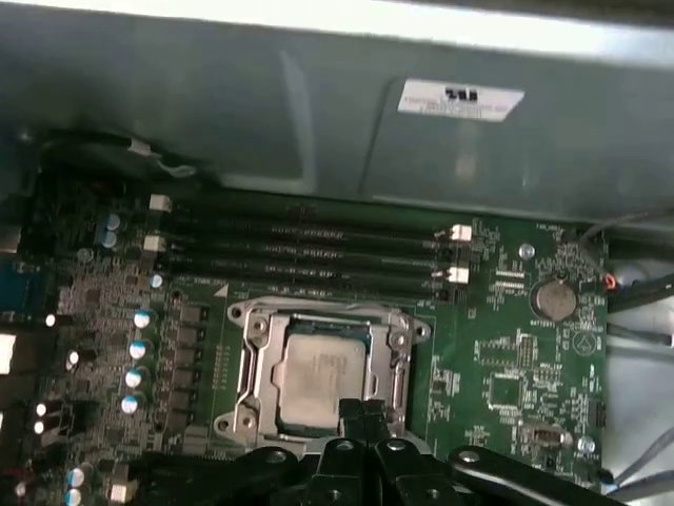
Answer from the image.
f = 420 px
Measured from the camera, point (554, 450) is 207 mm away.
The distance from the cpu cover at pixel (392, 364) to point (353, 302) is 36 mm.
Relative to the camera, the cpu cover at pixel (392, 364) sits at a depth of 206 mm.
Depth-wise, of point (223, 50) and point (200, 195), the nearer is point (223, 50).
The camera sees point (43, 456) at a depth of 192 mm.
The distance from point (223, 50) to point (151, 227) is 123 mm.
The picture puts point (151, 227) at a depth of 203 mm.
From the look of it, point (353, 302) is 212 mm from the camera.
